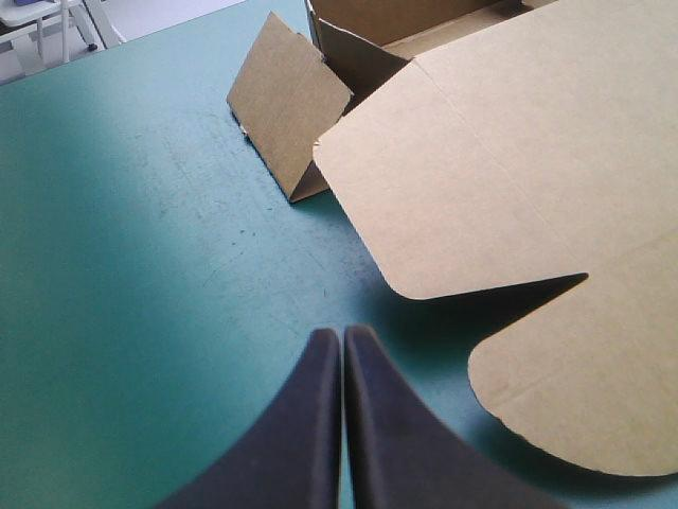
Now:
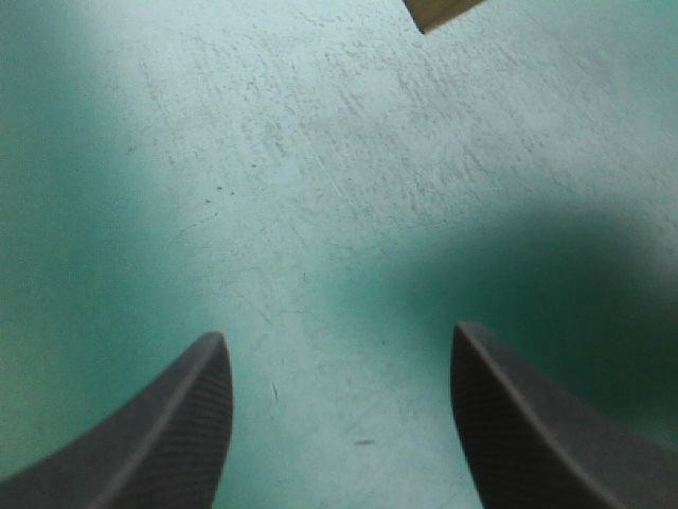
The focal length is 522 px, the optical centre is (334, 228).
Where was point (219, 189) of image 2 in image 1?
[242, 232]
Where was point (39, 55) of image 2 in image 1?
[79, 148]
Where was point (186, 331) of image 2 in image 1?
[228, 350]
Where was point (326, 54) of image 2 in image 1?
hidden
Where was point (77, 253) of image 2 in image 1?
[128, 300]
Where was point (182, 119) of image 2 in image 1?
[205, 181]
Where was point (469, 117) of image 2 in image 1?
hidden
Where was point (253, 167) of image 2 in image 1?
[269, 210]
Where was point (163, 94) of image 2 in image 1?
[186, 164]
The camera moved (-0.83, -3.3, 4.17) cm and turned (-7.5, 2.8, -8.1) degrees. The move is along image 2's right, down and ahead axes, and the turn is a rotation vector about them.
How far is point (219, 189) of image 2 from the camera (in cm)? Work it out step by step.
In image 1: (242, 232)
Lens distortion: small
Corrected for the turn = (242, 232) rotated by (7.5, -2.8, 8.1) degrees = (220, 148)
Disparity in y = 148 − 189 = -41 px
Pixels from centre = 148 − 228 = -80 px
Depth = (focal length × move down − pixels from centre × move ahead) ÷ disparity = (522 × (-3.3) − (-80) × 4.17) ÷ (-41) = (-1722.6 − (-333.6)) ÷ (-41) = -1389 ÷ (-41) = 33.9 cm
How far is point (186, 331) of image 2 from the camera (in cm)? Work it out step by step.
In image 1: (228, 350)
Lens distortion: small
Corrected for the turn = (228, 350) rotated by (7.5, -2.8, 8.1) degrees = (192, 263)
Disparity in y = 263 − 331 = -68 px
Pixels from centre = 263 − 228 = 35 px
Depth = (focal length × move down − pixels from centre × move ahead) ÷ disparity = (522 × (-3.3) − 35 × 4.17) ÷ (-68) = (-1722.6 − 145.95) ÷ (-68) = -1868.55 ÷ (-68) = 27.5 cm
